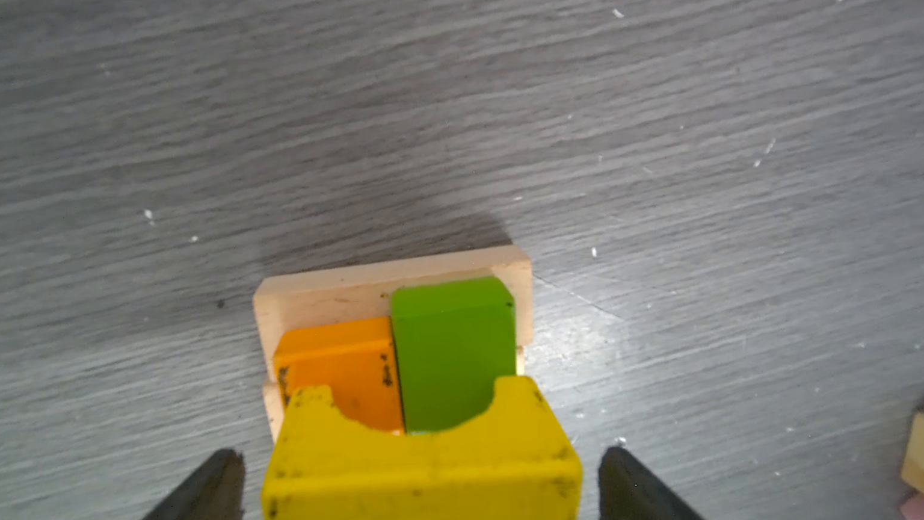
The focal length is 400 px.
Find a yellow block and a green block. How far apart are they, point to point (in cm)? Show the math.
Yellow block: pixel (435, 514), depth ≈ 7.3 cm
Green block: pixel (456, 318), depth ≈ 9.6 cm
Difference in the image plane ≈ 3.0 cm
Depth difference = 9.6 − 7.3 = 2.3 cm
Distance = √(difference in the image plane² + depth difference²) = √(3.0² + 2.3²) = 3.8 cm
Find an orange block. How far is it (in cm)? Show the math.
Location: (343, 356)
Opposite edges: (280, 387), (398, 373)
Size in pixels = √((398 − 280)² + (387 − 373)²) = 119 px
Real size ≈ 2.8 cm
Depth = focal length × real size ÷ size in pixels = 400 × 2.8 ÷ 119 = 9.4 cm
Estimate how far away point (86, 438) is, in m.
0.124
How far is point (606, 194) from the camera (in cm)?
12.1
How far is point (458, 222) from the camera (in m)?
0.119
